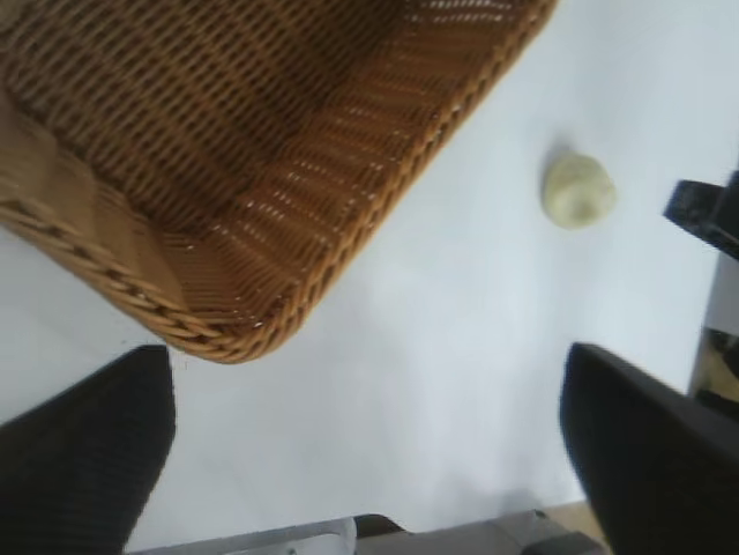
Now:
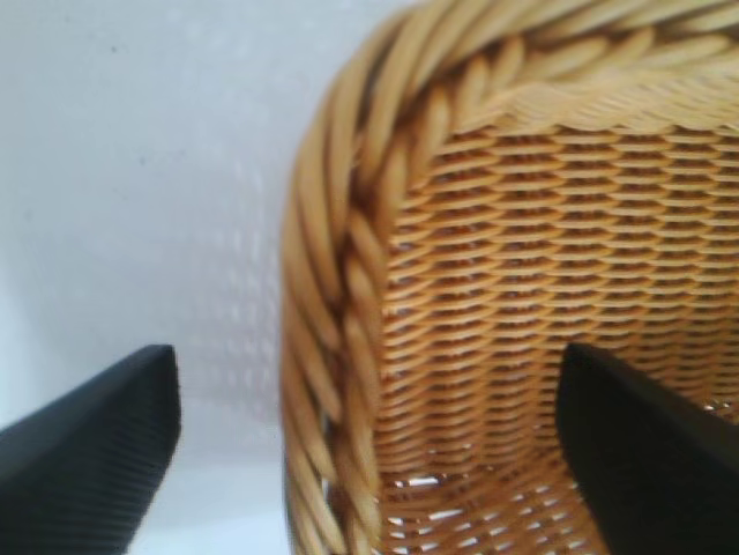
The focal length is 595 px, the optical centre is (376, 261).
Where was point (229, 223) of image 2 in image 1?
out of view
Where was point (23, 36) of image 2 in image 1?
out of view
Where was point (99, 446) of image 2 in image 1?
on the gripper
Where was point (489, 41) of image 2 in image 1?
out of view
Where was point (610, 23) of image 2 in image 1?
out of view
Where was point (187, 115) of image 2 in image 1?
out of view
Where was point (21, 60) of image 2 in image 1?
out of view
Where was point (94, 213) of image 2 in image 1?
out of view
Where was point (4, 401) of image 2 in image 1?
out of view
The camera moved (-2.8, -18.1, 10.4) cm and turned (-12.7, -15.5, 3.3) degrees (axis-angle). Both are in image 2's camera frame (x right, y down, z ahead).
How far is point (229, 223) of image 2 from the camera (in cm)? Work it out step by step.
In image 1: out of view, so can't triangulate
Depth by eye: about 16.7 cm
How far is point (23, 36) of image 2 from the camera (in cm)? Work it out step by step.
In image 1: out of view, so can't triangulate
Depth by eye: about 13.6 cm
